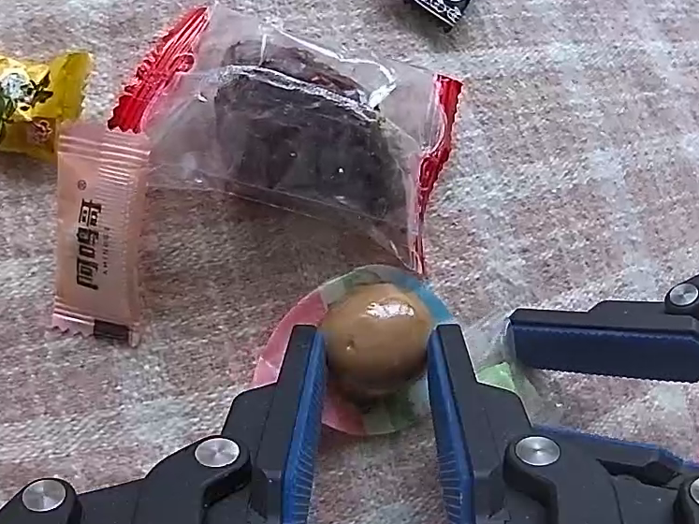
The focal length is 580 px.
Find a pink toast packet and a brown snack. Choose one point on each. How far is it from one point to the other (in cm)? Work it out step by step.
Pink toast packet: pixel (104, 166), depth ≈ 11.2 cm
Brown snack: pixel (379, 330), depth ≈ 12.1 cm
Gap in the image plane ≈ 6.8 cm
Depth gap = 12.1 − 11.2 = 0.9 cm
Distance = √(gap in the image plane² + depth gap²) = √(6.8² + 0.9²) = 6.9 cm
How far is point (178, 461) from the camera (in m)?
0.075
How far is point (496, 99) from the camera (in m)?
0.171
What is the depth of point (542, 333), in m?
0.133
